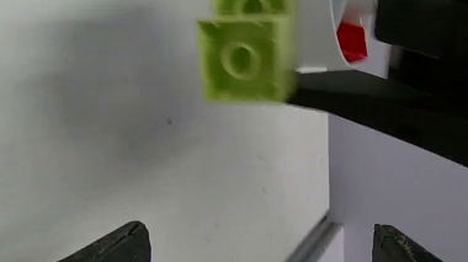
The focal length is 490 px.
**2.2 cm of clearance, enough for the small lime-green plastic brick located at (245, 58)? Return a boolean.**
False

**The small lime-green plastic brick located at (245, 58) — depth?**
Approx. 18.9 cm

